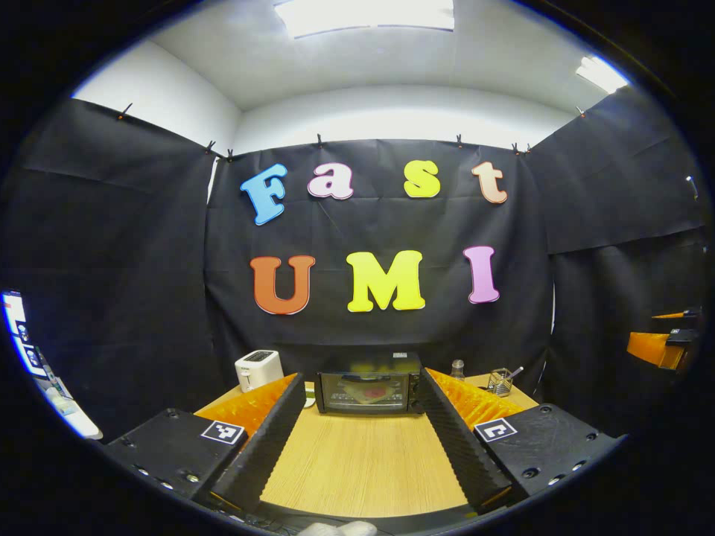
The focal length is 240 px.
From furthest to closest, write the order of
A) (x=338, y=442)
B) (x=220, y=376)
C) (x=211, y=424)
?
(x=220, y=376) > (x=338, y=442) > (x=211, y=424)

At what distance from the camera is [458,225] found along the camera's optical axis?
1114 millimetres

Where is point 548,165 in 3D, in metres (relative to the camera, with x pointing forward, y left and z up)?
(0.904, -1.081, 0.677)

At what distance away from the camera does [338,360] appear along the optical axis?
78.0cm

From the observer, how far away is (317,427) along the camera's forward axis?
22.97 inches

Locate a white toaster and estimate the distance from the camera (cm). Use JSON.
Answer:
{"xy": [259, 368], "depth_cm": 75.7}

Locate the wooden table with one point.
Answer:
(366,469)

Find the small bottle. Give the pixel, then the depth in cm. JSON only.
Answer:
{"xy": [457, 368], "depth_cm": 68.0}

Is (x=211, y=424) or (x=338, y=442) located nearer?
(x=211, y=424)

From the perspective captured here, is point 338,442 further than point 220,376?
No

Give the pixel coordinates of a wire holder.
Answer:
(500, 381)

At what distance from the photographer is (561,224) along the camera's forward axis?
0.888 metres

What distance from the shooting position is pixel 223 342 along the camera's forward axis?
3.420 ft

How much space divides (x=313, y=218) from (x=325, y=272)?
1.074ft

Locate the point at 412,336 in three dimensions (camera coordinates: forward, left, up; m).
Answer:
(1.043, -0.257, -0.363)

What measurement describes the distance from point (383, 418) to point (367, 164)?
4.419ft

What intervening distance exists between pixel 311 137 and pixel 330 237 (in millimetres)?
786

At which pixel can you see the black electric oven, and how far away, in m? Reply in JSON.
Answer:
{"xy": [366, 391], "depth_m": 0.652}

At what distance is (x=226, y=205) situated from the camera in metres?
1.152

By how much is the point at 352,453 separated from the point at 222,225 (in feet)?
4.173

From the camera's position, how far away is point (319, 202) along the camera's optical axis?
3.933ft

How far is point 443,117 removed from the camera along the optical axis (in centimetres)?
126.5
